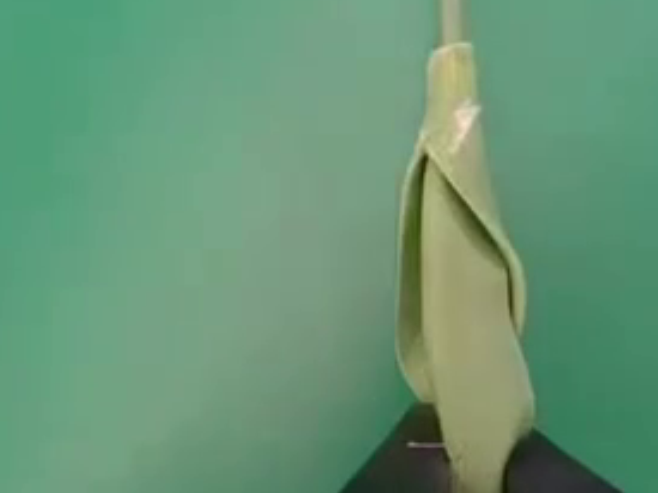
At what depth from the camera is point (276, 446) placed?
0.135 meters

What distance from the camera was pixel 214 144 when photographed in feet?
0.478

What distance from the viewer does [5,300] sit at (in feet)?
0.478

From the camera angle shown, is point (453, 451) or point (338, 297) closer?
point (453, 451)

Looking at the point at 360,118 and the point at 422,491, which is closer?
the point at 422,491

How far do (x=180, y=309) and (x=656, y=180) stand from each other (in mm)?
88

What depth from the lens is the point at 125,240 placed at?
0.475 feet

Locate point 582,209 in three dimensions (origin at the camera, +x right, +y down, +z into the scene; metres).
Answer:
(0.045, -0.006, 0.136)

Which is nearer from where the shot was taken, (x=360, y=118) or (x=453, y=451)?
(x=453, y=451)

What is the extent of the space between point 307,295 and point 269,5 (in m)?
0.055

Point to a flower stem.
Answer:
[465,274]

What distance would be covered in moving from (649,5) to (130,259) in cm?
10.5

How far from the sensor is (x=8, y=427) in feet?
0.465

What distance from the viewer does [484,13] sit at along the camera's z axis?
145mm

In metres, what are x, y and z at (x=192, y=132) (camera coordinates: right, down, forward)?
(-0.025, -0.021, 0.147)

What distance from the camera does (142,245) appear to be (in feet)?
0.473

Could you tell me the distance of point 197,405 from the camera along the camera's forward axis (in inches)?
5.42

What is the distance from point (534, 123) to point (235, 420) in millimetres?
75
